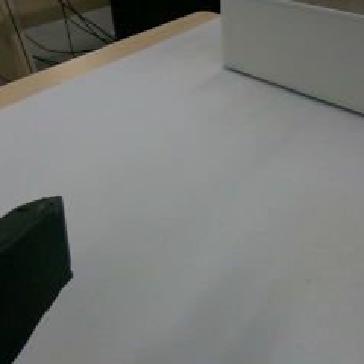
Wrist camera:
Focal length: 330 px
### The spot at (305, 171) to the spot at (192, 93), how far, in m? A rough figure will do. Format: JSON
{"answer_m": 0.17}

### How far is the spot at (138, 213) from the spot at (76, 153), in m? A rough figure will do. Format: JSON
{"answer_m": 0.10}

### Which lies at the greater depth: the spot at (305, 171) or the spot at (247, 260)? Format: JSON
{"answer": "spot at (305, 171)"}

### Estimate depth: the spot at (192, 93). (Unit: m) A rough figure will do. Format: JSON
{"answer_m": 0.39}

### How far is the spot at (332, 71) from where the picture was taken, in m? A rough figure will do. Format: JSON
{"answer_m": 0.33}

